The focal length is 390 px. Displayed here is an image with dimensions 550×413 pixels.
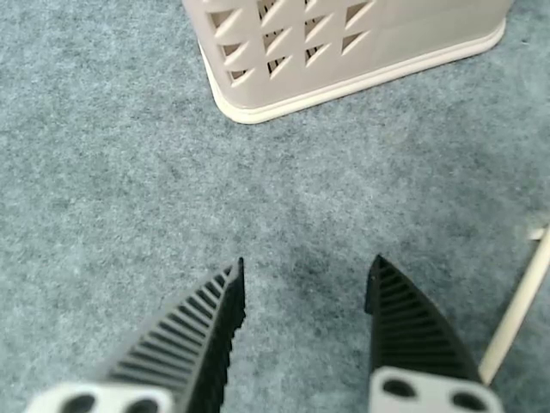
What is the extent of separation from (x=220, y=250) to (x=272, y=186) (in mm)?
35

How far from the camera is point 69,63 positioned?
0.615 feet

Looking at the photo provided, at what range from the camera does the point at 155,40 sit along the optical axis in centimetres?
18.7

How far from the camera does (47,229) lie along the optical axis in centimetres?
16.4

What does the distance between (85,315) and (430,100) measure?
16.9cm

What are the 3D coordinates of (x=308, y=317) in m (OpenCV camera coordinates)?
(0.016, 0.044, 0.151)

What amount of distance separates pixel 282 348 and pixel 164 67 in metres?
0.134

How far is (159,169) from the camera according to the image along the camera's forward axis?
17.0cm

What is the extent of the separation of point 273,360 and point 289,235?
48 mm

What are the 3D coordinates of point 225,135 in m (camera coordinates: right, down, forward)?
(-0.018, -0.030, 0.173)

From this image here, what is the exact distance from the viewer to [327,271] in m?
0.154

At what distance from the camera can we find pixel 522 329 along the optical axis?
145 mm

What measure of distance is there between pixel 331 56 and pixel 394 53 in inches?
1.21

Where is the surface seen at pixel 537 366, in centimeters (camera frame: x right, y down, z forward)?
(10.0, 6.0, 14.3)

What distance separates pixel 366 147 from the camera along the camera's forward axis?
16.7 cm

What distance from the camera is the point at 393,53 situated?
0.165 metres

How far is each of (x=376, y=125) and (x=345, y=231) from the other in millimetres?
49

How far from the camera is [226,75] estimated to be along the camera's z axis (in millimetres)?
149
